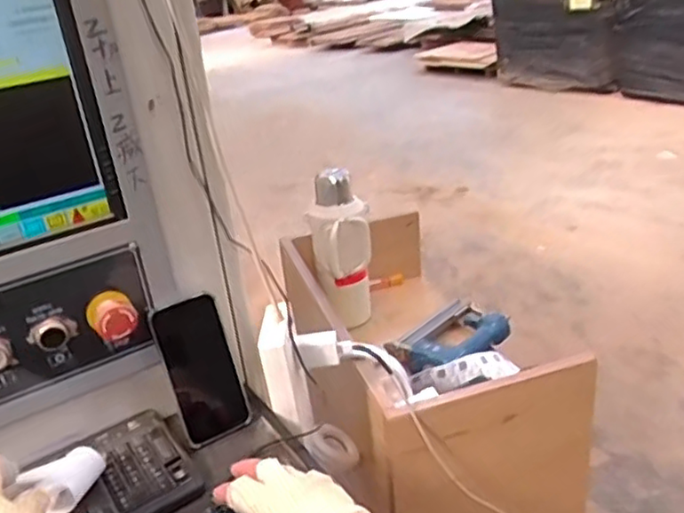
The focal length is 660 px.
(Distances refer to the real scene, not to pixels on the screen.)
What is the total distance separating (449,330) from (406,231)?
0.272m

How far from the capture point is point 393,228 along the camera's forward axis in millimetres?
1338

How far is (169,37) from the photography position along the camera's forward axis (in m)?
0.633

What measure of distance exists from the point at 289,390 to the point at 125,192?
11.29 inches

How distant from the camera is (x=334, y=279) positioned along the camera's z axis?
45.98 inches

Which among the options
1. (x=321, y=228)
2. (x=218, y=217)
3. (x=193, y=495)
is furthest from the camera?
(x=321, y=228)

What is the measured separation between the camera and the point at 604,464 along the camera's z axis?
1.919m

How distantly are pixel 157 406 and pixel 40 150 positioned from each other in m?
0.322

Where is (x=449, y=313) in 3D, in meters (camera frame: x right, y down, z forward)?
(0.197, 0.105, 1.208)

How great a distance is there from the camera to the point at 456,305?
1220 mm

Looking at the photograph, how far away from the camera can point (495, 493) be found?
869 mm

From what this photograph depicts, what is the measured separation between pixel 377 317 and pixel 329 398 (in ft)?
0.996

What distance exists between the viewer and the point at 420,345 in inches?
42.40

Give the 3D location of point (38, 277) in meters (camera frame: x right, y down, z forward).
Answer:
(-0.295, 0.020, 0.640)

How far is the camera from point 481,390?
830mm

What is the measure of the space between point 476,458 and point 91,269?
53.0cm

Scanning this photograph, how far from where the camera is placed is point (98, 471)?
64.5 cm

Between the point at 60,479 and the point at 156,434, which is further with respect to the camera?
the point at 156,434

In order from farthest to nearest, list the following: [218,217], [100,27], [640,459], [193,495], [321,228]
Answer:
[640,459] > [321,228] > [218,217] > [193,495] > [100,27]

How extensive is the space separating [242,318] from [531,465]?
0.434 meters

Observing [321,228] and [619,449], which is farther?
[619,449]

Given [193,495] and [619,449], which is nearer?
[193,495]

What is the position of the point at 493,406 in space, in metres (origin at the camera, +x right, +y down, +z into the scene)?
(0.194, 0.192, 0.841)
